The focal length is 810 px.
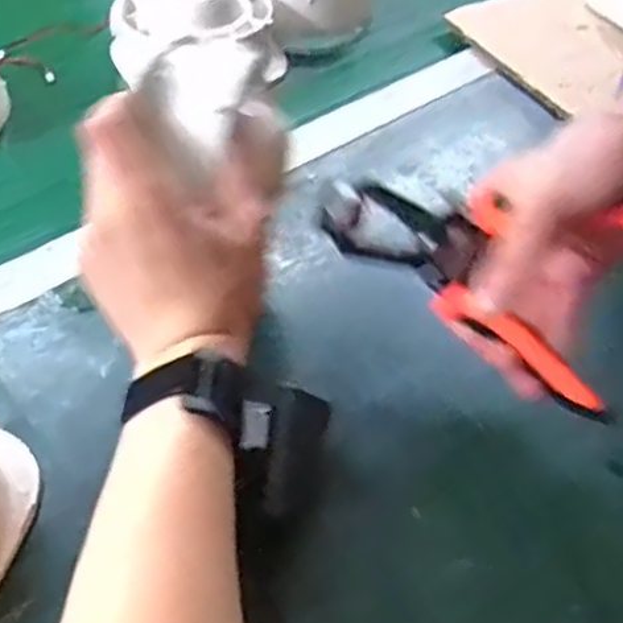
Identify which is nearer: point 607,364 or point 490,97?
point 607,364

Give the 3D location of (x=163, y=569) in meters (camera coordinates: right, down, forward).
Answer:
(-0.056, 0.096, 0.306)

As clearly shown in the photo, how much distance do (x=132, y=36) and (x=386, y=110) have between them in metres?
0.219

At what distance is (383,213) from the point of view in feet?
1.406

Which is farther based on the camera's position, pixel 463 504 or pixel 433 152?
pixel 433 152

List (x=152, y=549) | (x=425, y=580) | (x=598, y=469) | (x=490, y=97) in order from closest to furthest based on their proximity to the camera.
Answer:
(x=152, y=549) < (x=425, y=580) < (x=598, y=469) < (x=490, y=97)

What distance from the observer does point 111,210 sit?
1.224 ft

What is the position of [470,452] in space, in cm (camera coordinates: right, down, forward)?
(8.3, 7.3, 43.4)

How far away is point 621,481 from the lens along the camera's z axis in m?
0.430

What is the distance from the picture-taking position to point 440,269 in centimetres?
42.6

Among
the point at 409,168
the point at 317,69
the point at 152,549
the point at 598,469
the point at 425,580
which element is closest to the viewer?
the point at 152,549

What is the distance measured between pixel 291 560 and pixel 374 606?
44 millimetres

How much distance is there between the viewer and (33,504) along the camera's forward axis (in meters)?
0.400

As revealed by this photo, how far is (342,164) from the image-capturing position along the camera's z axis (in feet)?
1.930

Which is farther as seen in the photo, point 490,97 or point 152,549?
point 490,97

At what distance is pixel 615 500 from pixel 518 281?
0.438ft

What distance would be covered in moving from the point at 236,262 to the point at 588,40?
0.493m

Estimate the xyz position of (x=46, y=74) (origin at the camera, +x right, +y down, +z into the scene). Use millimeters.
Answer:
(-224, -201, 672)

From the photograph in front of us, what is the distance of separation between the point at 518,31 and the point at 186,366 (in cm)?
54.3

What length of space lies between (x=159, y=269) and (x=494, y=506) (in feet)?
0.675

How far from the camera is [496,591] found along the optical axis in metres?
0.397

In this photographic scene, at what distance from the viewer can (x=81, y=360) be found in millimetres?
463

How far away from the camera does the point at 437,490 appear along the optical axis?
1.381ft
